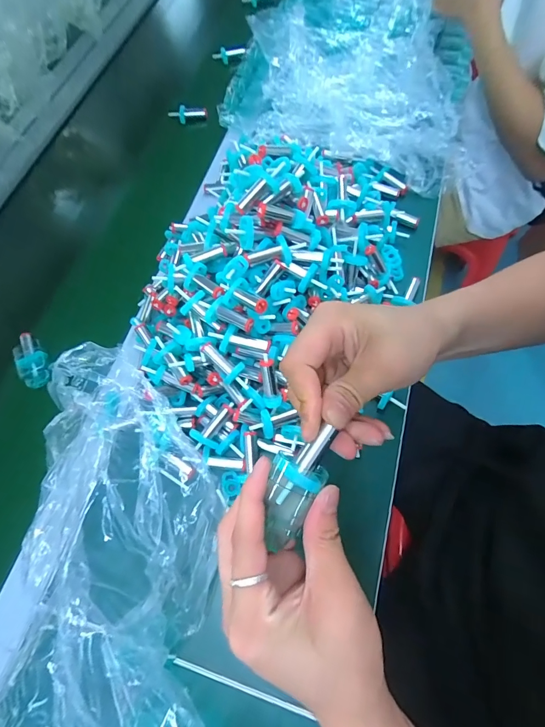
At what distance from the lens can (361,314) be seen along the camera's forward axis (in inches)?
9.04

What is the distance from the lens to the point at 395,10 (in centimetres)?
59.3

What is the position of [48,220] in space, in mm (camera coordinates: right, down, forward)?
(-486, -311, 777)

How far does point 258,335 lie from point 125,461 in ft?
0.547

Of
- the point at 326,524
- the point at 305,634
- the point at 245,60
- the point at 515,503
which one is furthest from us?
the point at 245,60

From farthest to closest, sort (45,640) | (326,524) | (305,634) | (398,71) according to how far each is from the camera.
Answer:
(398,71)
(45,640)
(326,524)
(305,634)

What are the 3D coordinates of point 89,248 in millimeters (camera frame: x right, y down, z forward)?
(-445, -279, 868)

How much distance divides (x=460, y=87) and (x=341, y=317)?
23.58 inches

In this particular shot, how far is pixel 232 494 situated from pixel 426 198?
18.14 inches

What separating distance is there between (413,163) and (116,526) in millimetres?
554

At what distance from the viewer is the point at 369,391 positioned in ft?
0.710

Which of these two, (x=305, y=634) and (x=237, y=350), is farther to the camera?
(x=237, y=350)

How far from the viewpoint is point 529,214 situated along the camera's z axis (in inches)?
28.04

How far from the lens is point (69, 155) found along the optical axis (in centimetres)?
72.7

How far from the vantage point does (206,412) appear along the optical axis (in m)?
0.385

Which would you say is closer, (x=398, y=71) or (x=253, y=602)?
(x=253, y=602)

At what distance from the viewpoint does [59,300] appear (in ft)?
2.821

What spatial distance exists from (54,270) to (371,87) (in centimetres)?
74.8

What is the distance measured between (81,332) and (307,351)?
862 mm

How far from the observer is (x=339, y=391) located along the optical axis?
222 mm

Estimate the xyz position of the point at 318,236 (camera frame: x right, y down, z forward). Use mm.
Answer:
(48, -133, 375)

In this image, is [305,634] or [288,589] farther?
[288,589]

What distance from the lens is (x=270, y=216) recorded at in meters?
0.355
